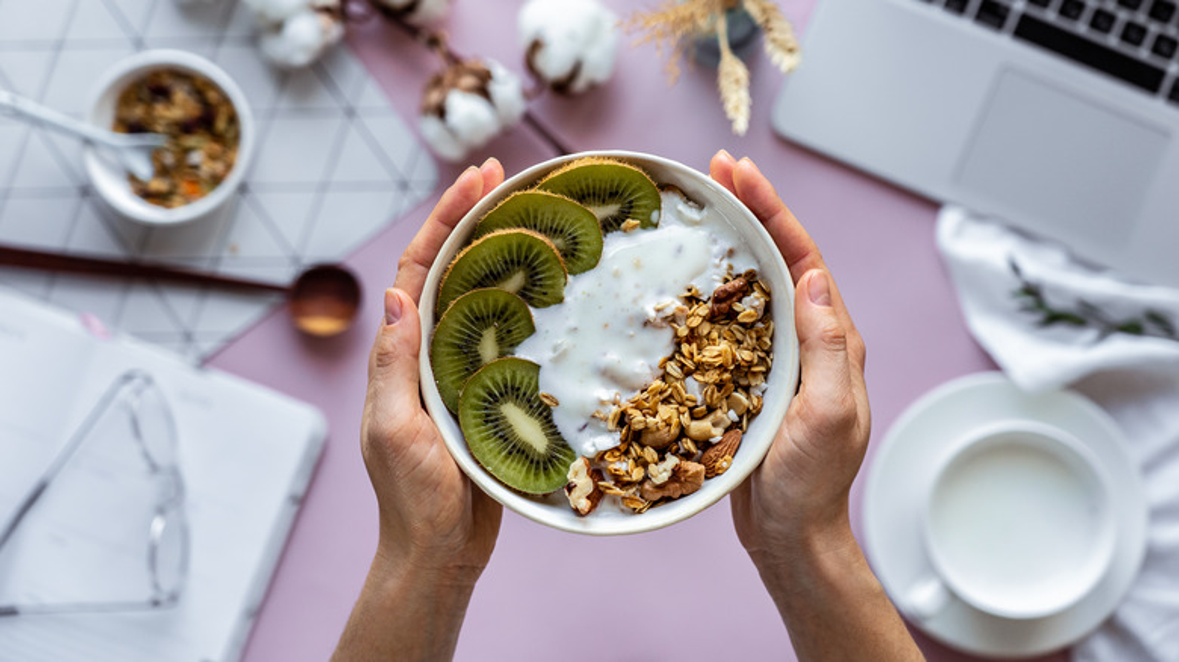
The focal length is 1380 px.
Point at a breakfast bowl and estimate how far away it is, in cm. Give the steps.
Pixel: (603, 339)
Edge pixels: (446, 445), (773, 242)
Span in pixels = √((773 - 446)² + (445 - 242)²) = 385 px
True span ≈ 15.5 cm
Distance = focal length · true span / span in pixels = 1380 · 15.5 / 385 = 55.6 cm
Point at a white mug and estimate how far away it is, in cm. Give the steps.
Pixel: (1014, 523)
Edge pixels: (925, 618), (1086, 448)
Span in pixels = √((1086 - 925)² + (618 - 448)²) = 234 px
True span ≈ 11.9 cm
Distance = focal length · true span / span in pixels = 1380 · 11.9 / 234 = 70.2 cm
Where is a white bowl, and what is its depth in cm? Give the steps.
Pixel: (758, 426)
Edge pixels: (485, 490), (767, 233)
Span in pixels = √((767 - 485)² + (490 - 233)²) = 382 px
True span ≈ 15.2 cm
Distance = focal length · true span / span in pixels = 1380 · 15.2 / 382 = 54.9 cm
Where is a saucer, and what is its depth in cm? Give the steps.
Pixel: (915, 478)
Edge pixels: (894, 423), (1111, 611)
Span in pixels = √((1111 - 894)² + (611 - 423)²) = 287 px
True span ≈ 14.7 cm
Distance = focal length · true span / span in pixels = 1380 · 14.7 / 287 = 70.7 cm
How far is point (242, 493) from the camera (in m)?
0.737
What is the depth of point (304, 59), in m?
0.726
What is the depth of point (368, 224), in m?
0.743
